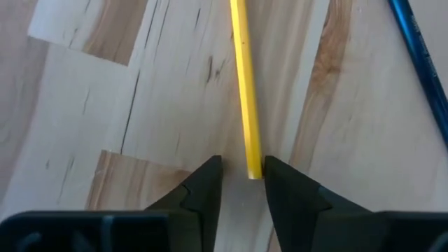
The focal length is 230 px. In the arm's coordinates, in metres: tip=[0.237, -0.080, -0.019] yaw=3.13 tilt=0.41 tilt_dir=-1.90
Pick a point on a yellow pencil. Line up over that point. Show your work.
Yellow pencil: pixel (241, 41)
Where the gripper would land: (246, 167)
Error right in the picture ≈ -0.004 m
Error up in the picture ≈ 0.058 m
Picture right, in the arm's axes = (cos(yaw), sin(yaw)) = (cos(3.13), sin(3.13)) = (-1.000, 0.012)
Picture up, in the arm's axes = (-sin(yaw), cos(yaw)) = (-0.012, -1.000)
Move = error right * picture right + error up * picture up = -0.004 * (-1.000, 0.012) + 0.058 * (-0.012, -1.000) = (0.003, -0.058) m
Target = tip + move = (0.237, -0.080) + (0.003, -0.058) = (0.240, -0.138) m
Length of the move = sqrt(0.003^2 + (-0.058)^2) = 0.058 m
Already lined up (within 0.02 m)? 0.058 >= 0.02, so no
